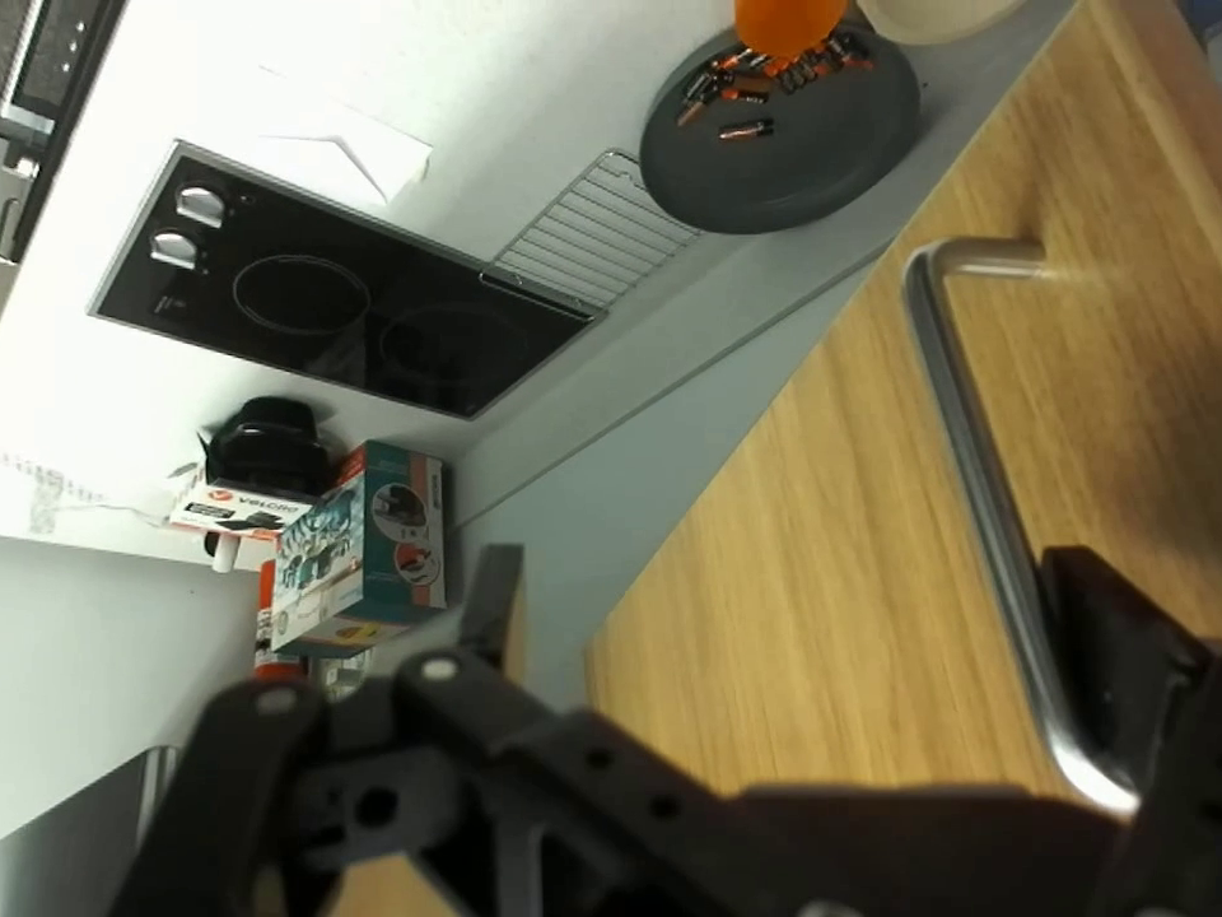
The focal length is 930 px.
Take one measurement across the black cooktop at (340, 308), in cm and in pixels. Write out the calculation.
Real span ≈ 48.4 cm
Edge pixels: (138, 227), (518, 380)
Span in the image = sqrt((518 - 138)^2 + (380 - 227)^2) = 410 px
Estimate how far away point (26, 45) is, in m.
1.064
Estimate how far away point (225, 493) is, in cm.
132.9
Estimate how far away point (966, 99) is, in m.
0.856
